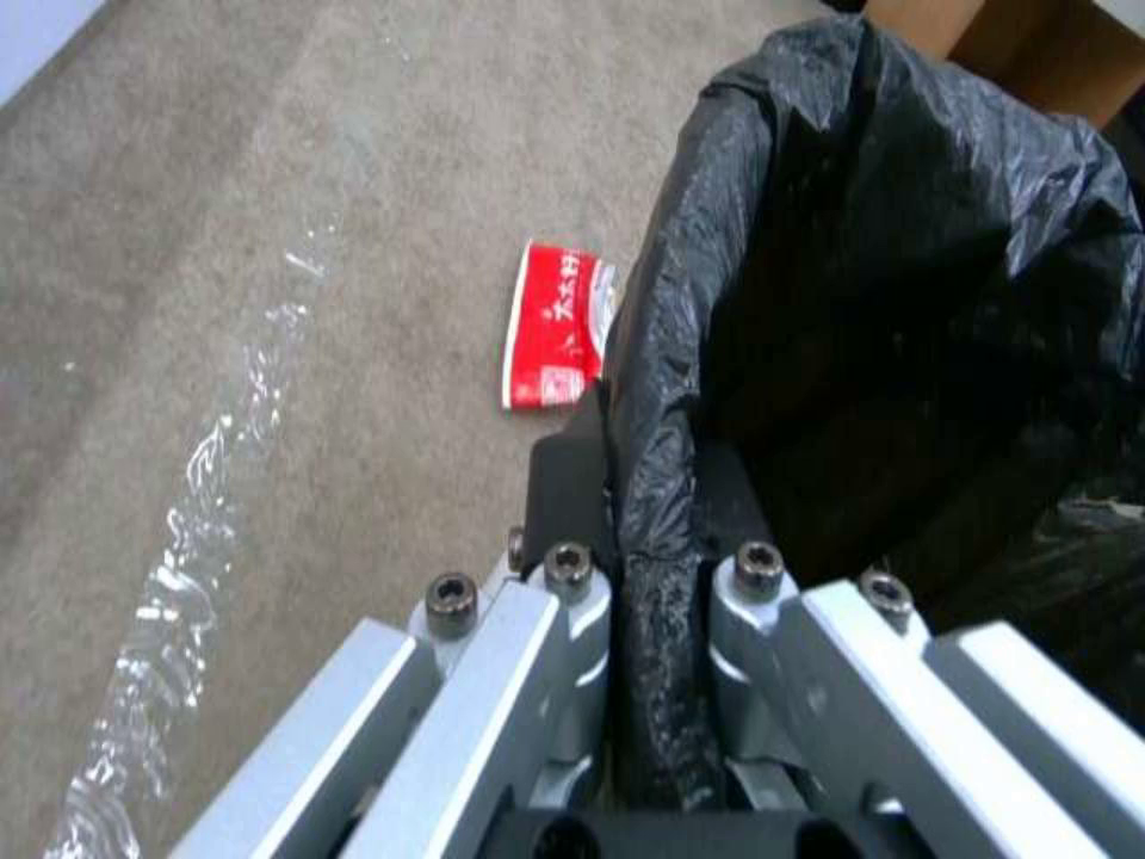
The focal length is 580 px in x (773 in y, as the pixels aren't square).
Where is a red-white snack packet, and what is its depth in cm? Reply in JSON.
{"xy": [562, 314], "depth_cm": 54.0}
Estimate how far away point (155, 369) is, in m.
0.405
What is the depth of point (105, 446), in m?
0.372
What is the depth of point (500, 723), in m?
0.066
